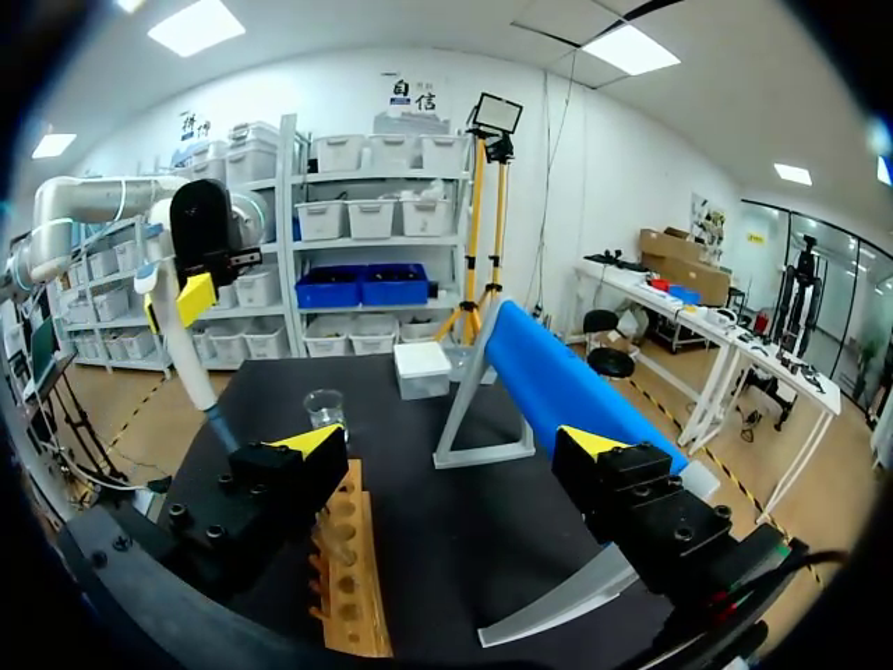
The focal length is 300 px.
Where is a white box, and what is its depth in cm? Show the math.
Location: (423, 363)
Edges: (397, 373), (450, 366)
Apparent size = √((450 − 397)² + (373 − 366)²) = 53 px
Actual size ≈ 10.6 cm
Distance = focal length × actual size / apparent size = 300 × 10.6 / 53 = 60.0 cm
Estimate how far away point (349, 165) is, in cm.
150.8
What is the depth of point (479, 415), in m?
0.545
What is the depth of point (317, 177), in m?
1.458
